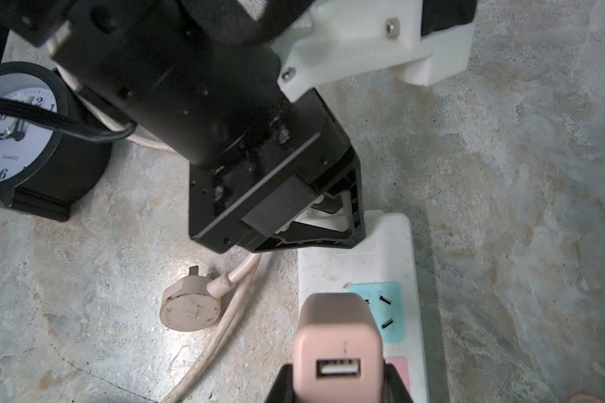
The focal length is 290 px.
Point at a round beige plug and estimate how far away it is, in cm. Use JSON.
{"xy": [191, 309], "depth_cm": 18.7}
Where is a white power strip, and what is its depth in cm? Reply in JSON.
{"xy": [372, 270], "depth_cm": 18.7}
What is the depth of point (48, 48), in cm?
7.7
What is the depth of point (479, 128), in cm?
24.4
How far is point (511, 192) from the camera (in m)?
0.230
